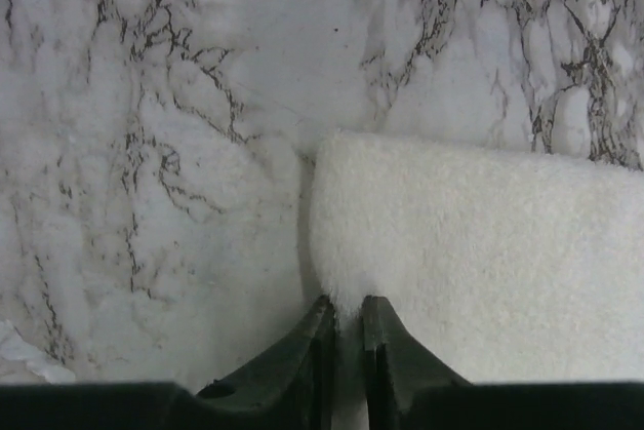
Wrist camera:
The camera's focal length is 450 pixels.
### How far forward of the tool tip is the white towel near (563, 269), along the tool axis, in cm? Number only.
2.6

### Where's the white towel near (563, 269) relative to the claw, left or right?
right

